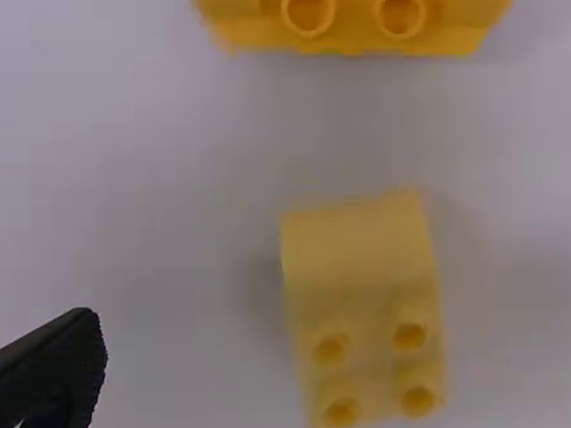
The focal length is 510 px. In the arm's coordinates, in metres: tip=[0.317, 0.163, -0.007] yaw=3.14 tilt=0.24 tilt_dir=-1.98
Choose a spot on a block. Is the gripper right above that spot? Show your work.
Block: at (357, 258)
Going straight down, the gripper lands at: (342, 311)
Error right in the image ~ 0.004 m
Error up in the image ~ 0.010 m
Image right, in the arm's axes = (cos(yaw), sin(yaw)) = (cos(3.14), sin(3.14)) = (-1.000, 0.002)
Image up, in the arm's axes = (-sin(yaw), cos(yaw)) = (-0.002, -1.000)
Move = error right * image right + error up * image up = 0.004 * (-1.000, 0.002) + 0.010 * (-0.002, -1.000) = (-0.004, -0.010) m
Target = tip + move = (0.317, 0.163) + (-0.004, -0.010) = (0.313, 0.153) m
Distance to move = sqrt((-0.004)**2 + (-0.010)**2) = 0.011 m
Lined up (within 0.02 m)? 0.011 < 0.02, so yes
